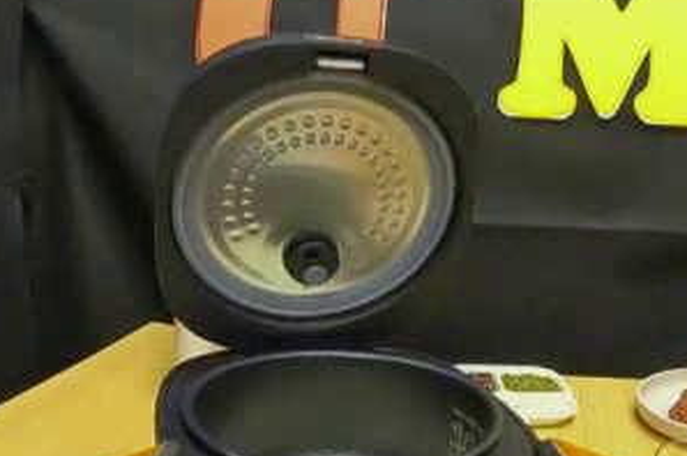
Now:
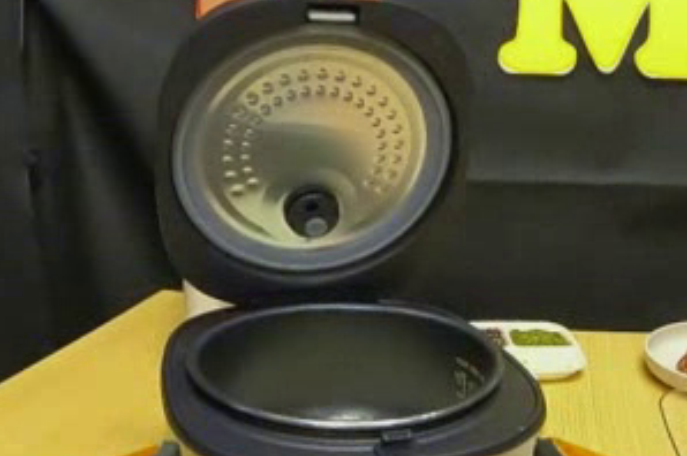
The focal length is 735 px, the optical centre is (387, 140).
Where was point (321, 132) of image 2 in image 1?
[324, 179]
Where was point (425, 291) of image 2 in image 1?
[422, 337]
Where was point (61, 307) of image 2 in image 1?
[49, 335]
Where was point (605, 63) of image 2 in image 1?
[604, 108]
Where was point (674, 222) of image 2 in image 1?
[667, 267]
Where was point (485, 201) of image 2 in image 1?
[483, 246]
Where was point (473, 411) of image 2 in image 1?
out of view
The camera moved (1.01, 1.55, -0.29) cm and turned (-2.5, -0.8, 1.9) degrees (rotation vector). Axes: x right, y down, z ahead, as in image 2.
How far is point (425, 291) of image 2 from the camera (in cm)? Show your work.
In image 1: (422, 337)
Lens distortion: too large to triangulate
Depth by eye: about 97.2 cm
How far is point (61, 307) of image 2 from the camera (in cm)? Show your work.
In image 1: (49, 335)
Lens distortion: too large to triangulate
Depth by eye: about 102.7 cm
